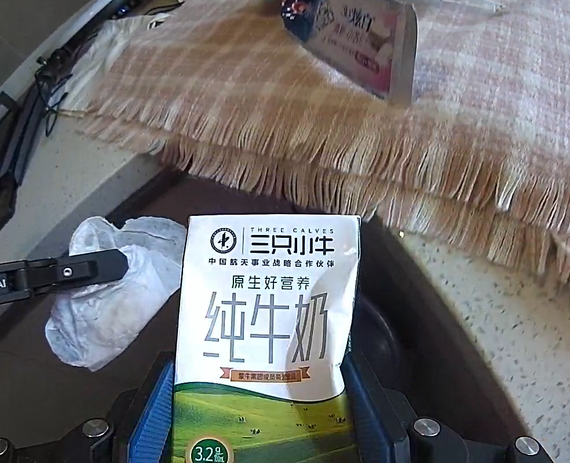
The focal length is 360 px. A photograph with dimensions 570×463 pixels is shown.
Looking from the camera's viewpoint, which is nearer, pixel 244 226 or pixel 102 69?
pixel 244 226

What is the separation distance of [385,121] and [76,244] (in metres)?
0.19

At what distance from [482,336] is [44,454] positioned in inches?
6.12

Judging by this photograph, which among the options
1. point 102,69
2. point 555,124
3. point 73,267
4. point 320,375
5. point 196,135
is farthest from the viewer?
point 102,69

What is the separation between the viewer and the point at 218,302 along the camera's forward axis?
11.1 centimetres

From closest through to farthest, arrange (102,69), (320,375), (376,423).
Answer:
(376,423), (320,375), (102,69)

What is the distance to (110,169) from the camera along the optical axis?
268mm

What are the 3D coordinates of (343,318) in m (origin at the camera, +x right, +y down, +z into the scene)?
(0.019, 0.027, 0.109)

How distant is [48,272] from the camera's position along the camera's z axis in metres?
0.15

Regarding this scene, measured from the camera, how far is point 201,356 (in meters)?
0.10

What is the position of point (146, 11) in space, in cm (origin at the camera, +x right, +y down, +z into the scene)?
(-20.0, -34.0, 43.8)

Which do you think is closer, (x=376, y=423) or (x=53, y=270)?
(x=376, y=423)

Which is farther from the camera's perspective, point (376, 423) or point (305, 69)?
point (305, 69)

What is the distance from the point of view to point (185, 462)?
86 millimetres

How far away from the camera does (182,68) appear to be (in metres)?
0.28

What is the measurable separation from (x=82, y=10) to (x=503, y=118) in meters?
0.77

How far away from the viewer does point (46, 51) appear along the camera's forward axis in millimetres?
407

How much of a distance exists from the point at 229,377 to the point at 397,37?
0.519 feet

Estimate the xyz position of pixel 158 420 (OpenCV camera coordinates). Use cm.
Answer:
(-3.4, 5.1, 8.3)

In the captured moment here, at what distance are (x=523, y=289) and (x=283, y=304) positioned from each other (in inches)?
4.10

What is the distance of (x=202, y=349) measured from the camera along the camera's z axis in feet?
0.34

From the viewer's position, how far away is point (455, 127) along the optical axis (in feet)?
0.50

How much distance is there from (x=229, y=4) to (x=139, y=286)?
30.7 cm
